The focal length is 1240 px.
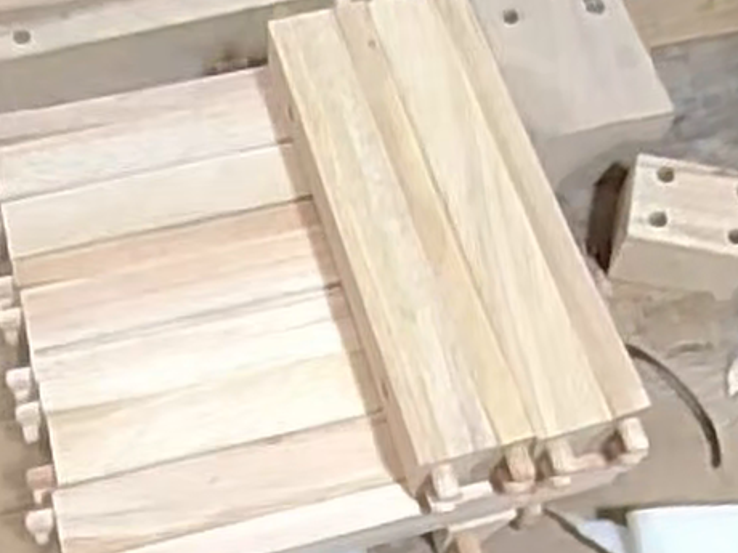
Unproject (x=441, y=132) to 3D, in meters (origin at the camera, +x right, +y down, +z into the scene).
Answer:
(0.035, -0.069, 0.597)

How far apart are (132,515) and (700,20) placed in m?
0.46

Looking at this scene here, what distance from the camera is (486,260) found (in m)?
0.56

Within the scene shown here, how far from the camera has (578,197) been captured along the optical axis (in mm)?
735

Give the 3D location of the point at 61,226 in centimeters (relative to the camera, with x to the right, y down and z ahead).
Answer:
(-15.1, -2.4, 60.2)

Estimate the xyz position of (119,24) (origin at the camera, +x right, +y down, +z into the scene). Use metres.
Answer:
(-0.144, -0.145, 0.714)

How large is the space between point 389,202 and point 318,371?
8.5cm

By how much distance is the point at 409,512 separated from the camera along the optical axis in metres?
0.54

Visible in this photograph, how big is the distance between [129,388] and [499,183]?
0.20m

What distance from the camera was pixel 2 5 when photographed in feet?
2.32

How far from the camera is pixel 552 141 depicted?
0.67 m

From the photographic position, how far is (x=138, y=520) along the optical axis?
533mm

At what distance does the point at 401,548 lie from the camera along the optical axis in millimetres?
614

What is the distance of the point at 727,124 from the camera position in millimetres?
760

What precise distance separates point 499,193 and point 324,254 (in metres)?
0.09

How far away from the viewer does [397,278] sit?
1.819 ft

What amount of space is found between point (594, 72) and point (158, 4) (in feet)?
0.83

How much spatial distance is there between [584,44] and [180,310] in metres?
0.28
